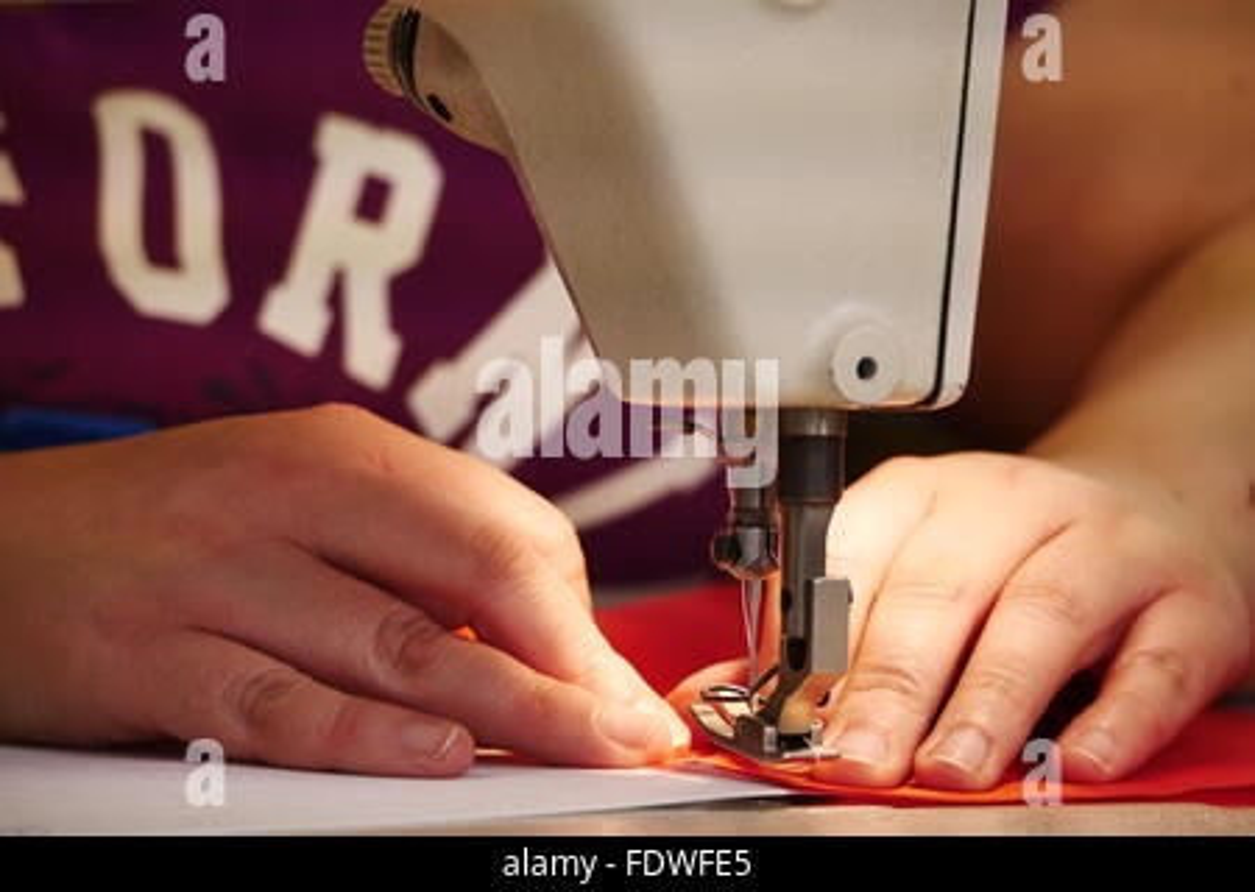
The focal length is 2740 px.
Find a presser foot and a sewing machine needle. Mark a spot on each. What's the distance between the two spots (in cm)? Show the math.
Presser foot: pixel (754, 728), depth: about 45.5 cm
Sewing machine needle: pixel (751, 625), depth: about 45.4 cm
Difference in the image plane: about 1.7 cm
Depth difference = 45.5 - 45.4 = 0.1 cm
Distance = sqrt(difference in the image plane^2 + depth difference^2) = sqrt(1.7^2 + 0.1^2) = 1.7 cm
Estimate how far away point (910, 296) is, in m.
0.42
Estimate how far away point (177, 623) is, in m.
0.48
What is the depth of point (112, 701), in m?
0.48
